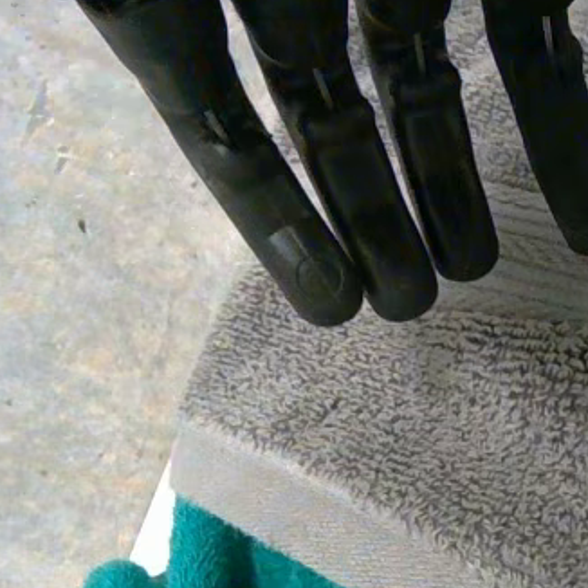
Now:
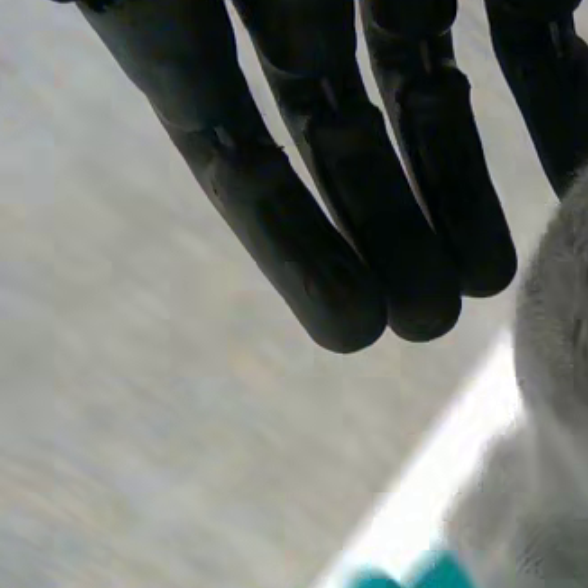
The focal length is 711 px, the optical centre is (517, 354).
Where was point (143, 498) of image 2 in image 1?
out of view
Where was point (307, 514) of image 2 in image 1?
[75, 509]
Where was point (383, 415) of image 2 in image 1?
[131, 374]
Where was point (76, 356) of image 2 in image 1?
out of view
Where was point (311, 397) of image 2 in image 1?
[27, 377]
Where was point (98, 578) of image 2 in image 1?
out of view
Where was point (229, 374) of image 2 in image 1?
out of view
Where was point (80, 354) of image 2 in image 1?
out of view
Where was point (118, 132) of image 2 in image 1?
out of view
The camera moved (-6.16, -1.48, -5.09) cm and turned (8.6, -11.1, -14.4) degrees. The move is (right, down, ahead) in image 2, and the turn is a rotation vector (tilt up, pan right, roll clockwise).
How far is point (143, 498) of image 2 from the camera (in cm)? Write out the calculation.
Same point in image 1: out of view, so can't triangulate
Depth by eye: about 49.8 cm
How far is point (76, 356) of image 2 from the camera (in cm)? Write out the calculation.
Same point in image 1: out of view, so can't triangulate
Depth by eye: about 46.4 cm
